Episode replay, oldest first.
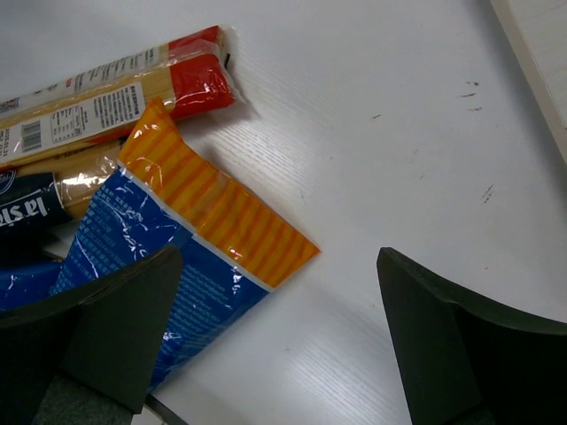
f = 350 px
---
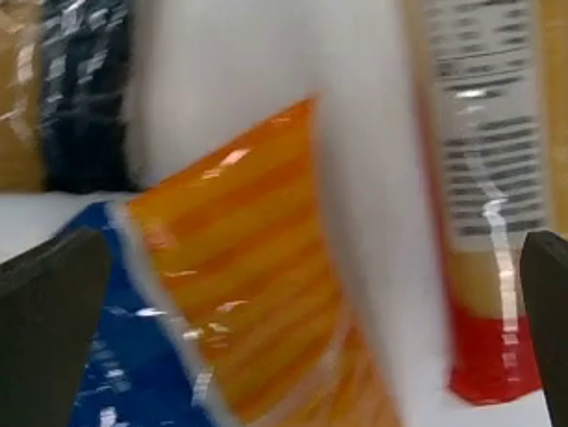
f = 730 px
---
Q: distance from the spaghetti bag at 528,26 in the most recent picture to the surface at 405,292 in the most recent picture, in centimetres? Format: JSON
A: {"result_cm": 11.6}
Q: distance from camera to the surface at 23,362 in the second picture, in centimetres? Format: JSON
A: {"result_cm": 11.7}
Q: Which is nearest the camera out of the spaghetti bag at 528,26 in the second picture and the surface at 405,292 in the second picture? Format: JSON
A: {"result": "spaghetti bag at 528,26 in the second picture"}
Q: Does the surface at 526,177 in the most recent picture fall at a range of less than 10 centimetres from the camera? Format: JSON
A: {"result": false}
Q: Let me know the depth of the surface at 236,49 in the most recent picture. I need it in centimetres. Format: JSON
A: {"result_cm": 23.7}
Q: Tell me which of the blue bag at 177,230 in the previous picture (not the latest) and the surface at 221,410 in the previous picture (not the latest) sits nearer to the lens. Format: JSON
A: {"result": "blue bag at 177,230 in the previous picture (not the latest)"}
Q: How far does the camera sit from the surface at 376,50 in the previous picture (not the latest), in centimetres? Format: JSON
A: {"result_cm": 30.8}
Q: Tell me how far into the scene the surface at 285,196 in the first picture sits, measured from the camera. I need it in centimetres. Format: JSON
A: {"result_cm": 31.8}
